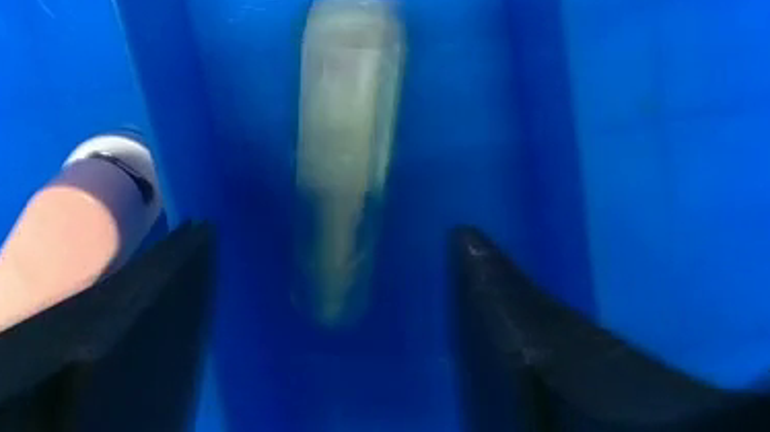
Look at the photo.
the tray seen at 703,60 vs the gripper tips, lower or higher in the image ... Higher.
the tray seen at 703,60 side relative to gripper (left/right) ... Right.
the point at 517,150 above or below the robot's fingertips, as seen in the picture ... Above.
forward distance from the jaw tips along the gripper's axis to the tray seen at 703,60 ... 6.9 centimeters.
